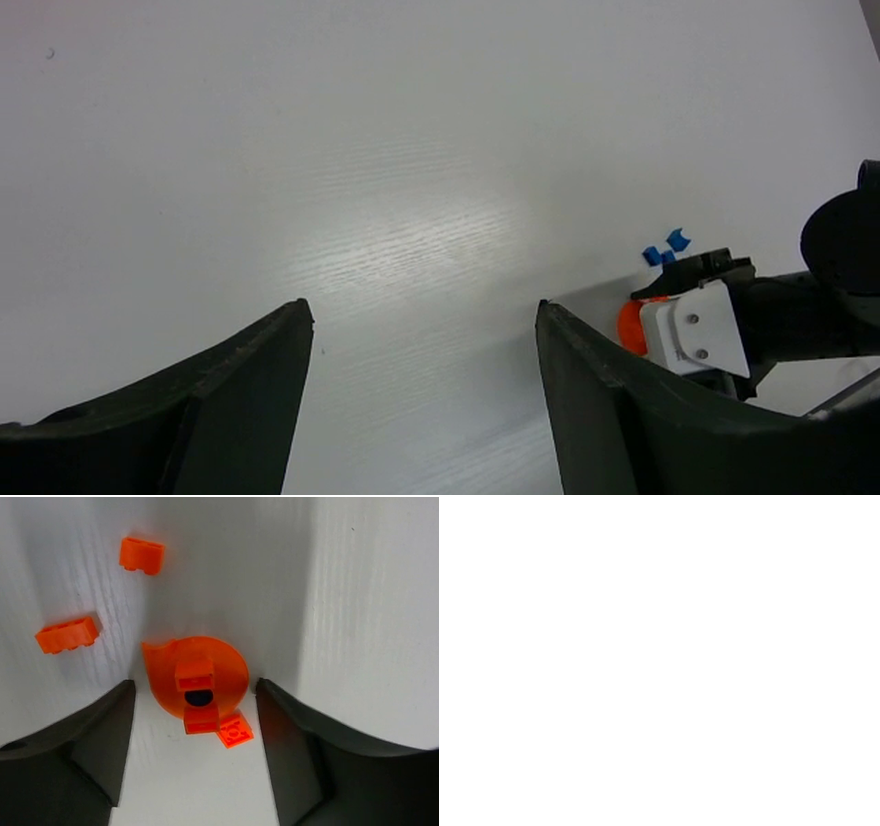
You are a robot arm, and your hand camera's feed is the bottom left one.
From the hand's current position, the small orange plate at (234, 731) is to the right.
